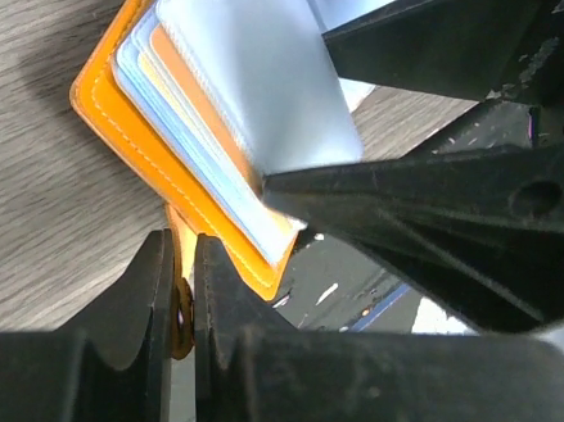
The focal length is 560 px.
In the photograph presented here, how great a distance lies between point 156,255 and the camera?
123 millimetres

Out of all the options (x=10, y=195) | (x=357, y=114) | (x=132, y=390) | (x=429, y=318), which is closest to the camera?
(x=132, y=390)

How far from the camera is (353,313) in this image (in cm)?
27.6

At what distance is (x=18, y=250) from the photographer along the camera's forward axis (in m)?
0.15

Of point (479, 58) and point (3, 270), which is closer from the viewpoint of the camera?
point (3, 270)

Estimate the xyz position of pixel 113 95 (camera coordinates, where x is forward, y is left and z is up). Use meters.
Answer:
(0.130, 0.041, 0.028)

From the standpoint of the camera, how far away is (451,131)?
0.30 metres

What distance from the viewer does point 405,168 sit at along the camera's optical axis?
14.0 centimetres

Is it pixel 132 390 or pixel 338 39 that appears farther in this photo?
pixel 338 39

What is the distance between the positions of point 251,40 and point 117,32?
1.72 inches

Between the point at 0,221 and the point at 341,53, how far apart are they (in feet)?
0.40

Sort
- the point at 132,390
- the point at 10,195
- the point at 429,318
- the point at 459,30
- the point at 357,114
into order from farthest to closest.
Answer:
the point at 429,318 > the point at 357,114 > the point at 459,30 > the point at 10,195 > the point at 132,390

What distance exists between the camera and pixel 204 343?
0.08 meters

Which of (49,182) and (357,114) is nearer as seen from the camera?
(49,182)

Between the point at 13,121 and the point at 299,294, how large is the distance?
0.475ft

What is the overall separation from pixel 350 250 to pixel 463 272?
0.10 metres

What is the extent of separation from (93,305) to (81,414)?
0.05 m

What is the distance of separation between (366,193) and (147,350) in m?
0.08

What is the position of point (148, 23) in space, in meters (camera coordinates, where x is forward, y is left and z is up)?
(0.136, 0.034, 0.048)

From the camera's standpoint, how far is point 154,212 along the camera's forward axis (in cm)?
17.9

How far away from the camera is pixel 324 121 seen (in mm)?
193

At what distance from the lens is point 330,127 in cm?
19.6

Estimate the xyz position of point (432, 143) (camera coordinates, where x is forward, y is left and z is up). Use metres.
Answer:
(0.286, -0.072, 0.034)
